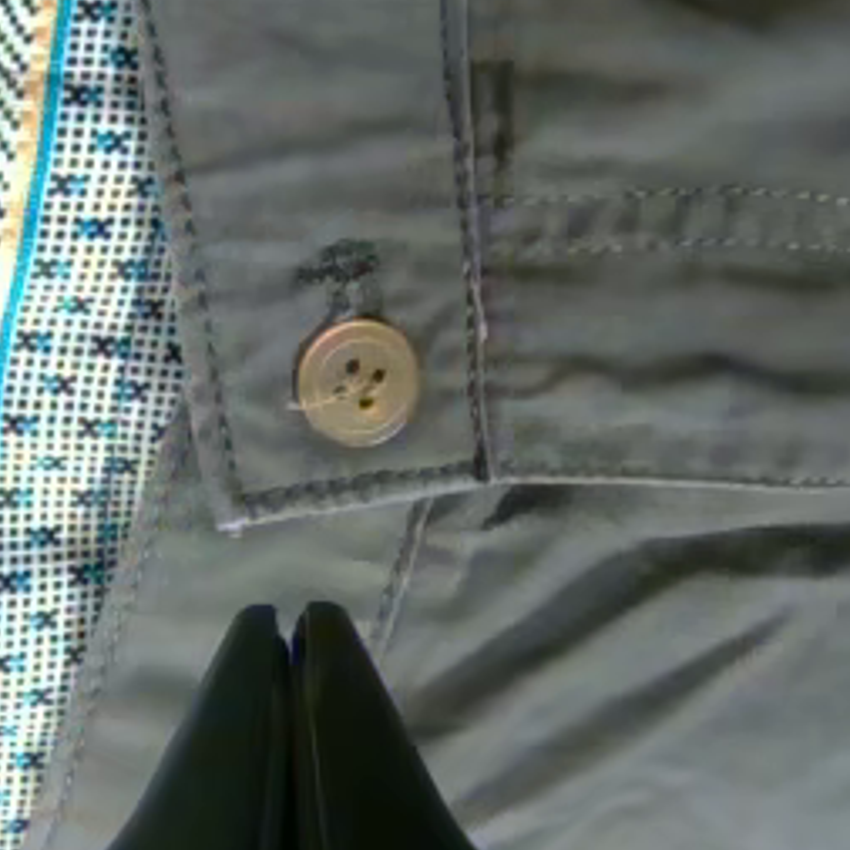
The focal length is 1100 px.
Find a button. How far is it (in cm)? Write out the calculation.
Location: (361, 361)
Edges: (357, 320), (357, 445)
Size in the image = 445 - 320 = 125 px
Physical size ~ 1.7 cm
Depth = focal length * physical size / size in the image = 1100 * 1.7 / 125 = 15.0 cm
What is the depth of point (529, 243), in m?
0.15
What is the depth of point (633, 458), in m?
0.16
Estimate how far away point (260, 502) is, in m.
0.14
